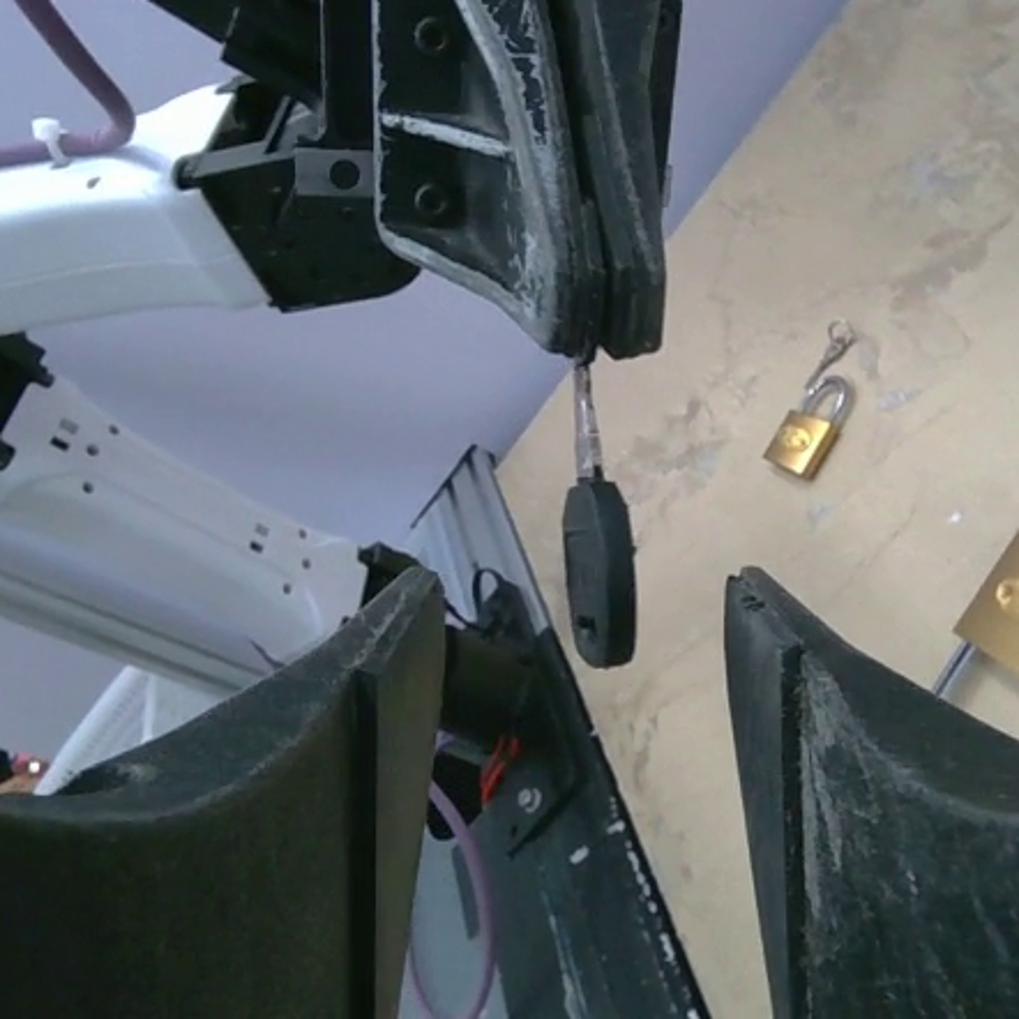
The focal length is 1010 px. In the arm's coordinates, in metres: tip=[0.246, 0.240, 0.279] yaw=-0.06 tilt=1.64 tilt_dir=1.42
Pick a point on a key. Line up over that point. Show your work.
Key: pixel (598, 536)
Going straight down, the gripper lands at: (584, 584)
Offset right in the image: about 0.007 m
Offset up in the image: about 0.003 m
Image right, in the arm's axes = (cos(yaw), sin(yaw)) = (cos(-0.06), sin(-0.06)) = (0.998, -0.060)
Image up, in the arm's axes = (-sin(yaw), cos(yaw)) = (0.060, 0.998)
Move = offset right * image right + offset up * image up = 0.007 * (0.998, -0.060) + 0.003 * (0.060, 0.998) = (0.007, 0.003) m
New position = tip + move = (0.246, 0.240) + (0.007, 0.003) = (0.253, 0.243) m
Length of the move = sqrt(0.007^2 + 0.003^2) = 0.008 m
Already lined up (within 0.02 m)? 0.008 < 0.02, so yes
